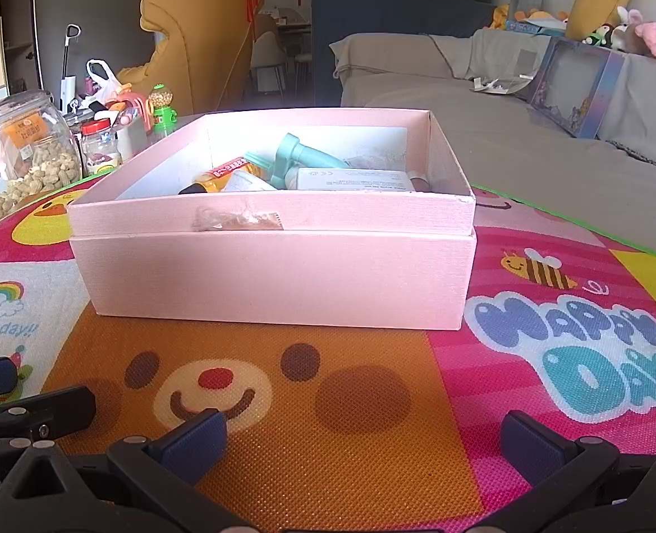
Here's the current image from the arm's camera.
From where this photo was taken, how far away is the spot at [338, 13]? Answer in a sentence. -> I'd estimate 186.5cm.
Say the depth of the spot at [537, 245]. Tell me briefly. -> 27.1cm.
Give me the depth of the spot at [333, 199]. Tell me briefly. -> Roughly 16.5cm from the viewpoint.
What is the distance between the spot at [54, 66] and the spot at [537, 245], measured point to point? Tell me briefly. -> About 355.6cm.
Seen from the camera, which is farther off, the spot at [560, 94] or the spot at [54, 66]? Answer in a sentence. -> The spot at [54, 66] lies farther out.
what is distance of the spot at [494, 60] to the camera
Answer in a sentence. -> The depth is 154.1cm.
